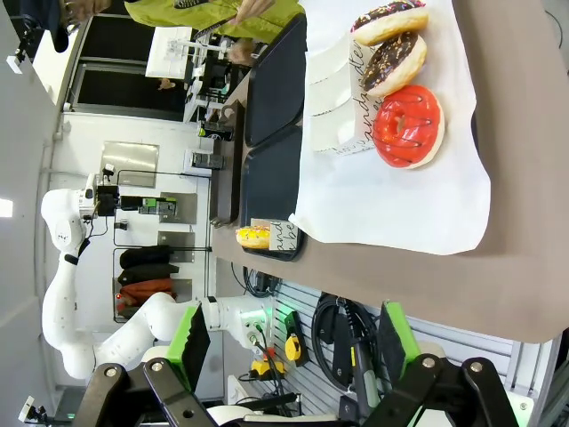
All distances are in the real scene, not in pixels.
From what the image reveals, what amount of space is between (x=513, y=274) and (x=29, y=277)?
427.0cm

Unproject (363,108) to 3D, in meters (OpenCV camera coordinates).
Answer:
(0.091, -0.131, 0.355)

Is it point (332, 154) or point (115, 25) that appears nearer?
point (332, 154)

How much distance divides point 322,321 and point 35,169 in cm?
392.2

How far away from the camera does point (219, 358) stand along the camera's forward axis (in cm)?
407.6

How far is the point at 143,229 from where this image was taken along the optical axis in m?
4.098

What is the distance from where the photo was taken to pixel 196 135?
4.342 meters

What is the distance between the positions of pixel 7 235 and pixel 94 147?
1795 millimetres

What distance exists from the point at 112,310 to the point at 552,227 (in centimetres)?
471.4

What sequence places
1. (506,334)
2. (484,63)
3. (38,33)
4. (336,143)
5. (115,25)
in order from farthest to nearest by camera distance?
(115,25), (38,33), (336,143), (484,63), (506,334)

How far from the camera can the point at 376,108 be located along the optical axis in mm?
355

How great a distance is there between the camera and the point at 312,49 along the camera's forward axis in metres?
0.487

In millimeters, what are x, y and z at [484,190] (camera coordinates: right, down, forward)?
(165, -24, 232)

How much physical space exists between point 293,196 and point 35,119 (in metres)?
3.831

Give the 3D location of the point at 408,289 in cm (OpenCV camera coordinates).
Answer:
(14.2, 8.0, 34.8)

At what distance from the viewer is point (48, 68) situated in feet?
10.585

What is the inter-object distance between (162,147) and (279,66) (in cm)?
389.2

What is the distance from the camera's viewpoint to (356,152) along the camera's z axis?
1.403ft

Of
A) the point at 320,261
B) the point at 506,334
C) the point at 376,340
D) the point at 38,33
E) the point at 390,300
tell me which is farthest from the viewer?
the point at 38,33

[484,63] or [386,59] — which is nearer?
[484,63]

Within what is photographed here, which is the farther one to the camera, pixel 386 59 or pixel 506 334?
pixel 386 59

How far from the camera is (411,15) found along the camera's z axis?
0.275 meters

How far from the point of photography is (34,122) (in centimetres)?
280.4
